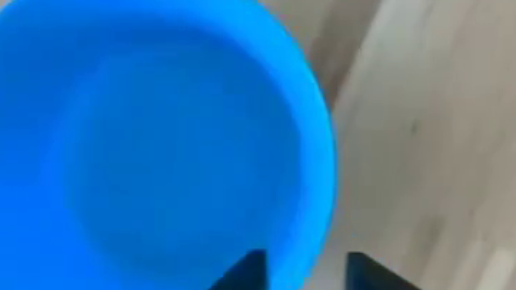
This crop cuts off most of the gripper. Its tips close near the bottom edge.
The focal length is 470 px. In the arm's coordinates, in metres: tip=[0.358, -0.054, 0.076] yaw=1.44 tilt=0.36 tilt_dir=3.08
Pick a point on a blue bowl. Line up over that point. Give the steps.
Blue bowl: at (133, 149)
Going straight down, the gripper lands at: (303, 247)
Error right in the image ≈ -0.065 m
Error up in the image ≈ 0.039 m
Image right, in the arm's axes = (cos(yaw), sin(yaw)) = (cos(1.44), sin(1.44)) = (0.130, 0.991)
Image up, in the arm's axes = (-sin(yaw), cos(yaw)) = (-0.991, 0.130)
Move = error right × image right + error up × image up = -0.065 × (0.130, 0.991) + 0.039 × (-0.991, 0.130) = (-0.047, -0.059) m
Goal = tip + move = (0.358, -0.054) + (-0.047, -0.059) = (0.311, -0.113) m
Distance to move = √((-0.047)² + (-0.059)²) = 0.075 m
Already lined up (within 0.02 m)? 0.075 ≥ 0.02, so no
